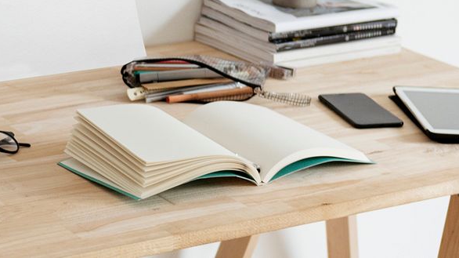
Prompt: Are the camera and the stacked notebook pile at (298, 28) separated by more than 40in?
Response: yes

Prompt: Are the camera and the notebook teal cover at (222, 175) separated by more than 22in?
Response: yes

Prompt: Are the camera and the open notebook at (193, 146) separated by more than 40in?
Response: yes

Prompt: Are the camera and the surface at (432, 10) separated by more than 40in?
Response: yes

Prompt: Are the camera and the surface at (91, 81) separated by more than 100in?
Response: no

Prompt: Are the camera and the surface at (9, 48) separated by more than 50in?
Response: yes

